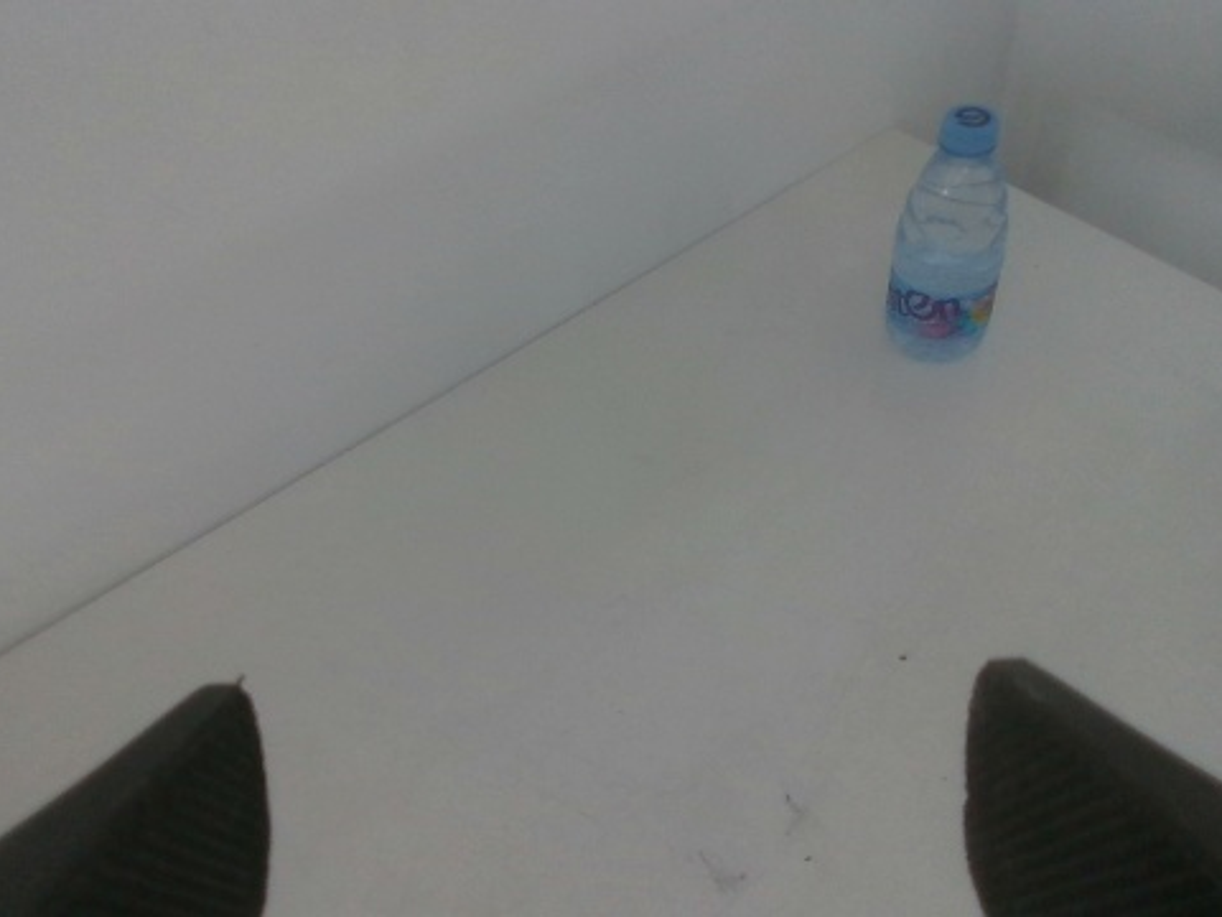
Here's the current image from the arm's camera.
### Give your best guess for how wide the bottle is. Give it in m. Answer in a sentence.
It measures about 0.062 m.

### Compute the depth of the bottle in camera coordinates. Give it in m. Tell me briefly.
0.661 m.

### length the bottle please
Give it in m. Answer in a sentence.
I'd put the bottle at 0.159 m.

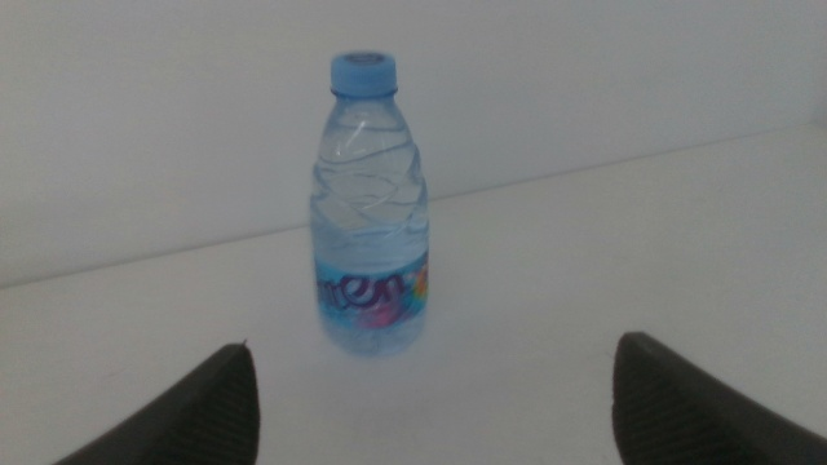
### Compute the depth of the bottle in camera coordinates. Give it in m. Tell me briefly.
0.290 m.

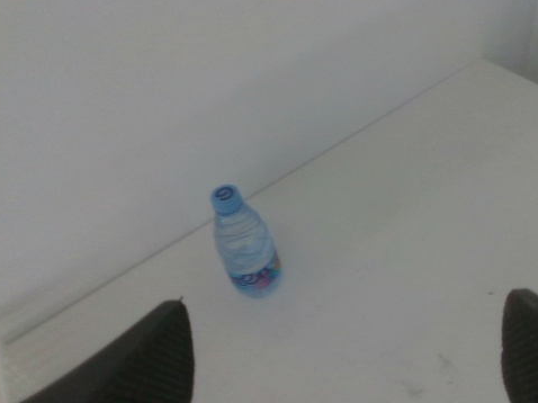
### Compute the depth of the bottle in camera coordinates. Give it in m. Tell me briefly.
0.561 m.

